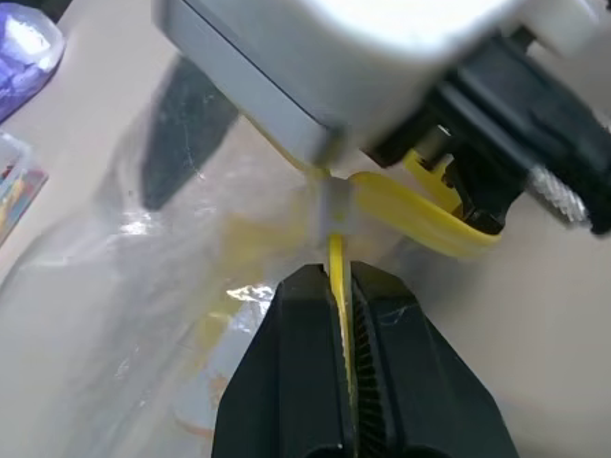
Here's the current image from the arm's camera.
Seen from the camera, which is farther off, the spot at pixel (273, 96) or the spot at pixel (226, 203)? Answer in a sentence.
The spot at pixel (226, 203) is more distant.
Does the spot at pixel (492, 273) sit beyond the 10 inches mark from the camera? Return a boolean.
False
the depth at the spot at pixel (147, 210)? Answer in a sentence.
It's about 10.6 inches away.
need distance the spot at pixel (226, 203) to the spot at pixel (492, 273)
Tell me briefly.
Best guess: 4.7 inches.
Find the real distance, not the image one, between the spot at pixel (147, 210) and the spot at pixel (6, 21). Tell me briefly.
Best guess: 15.0 inches.
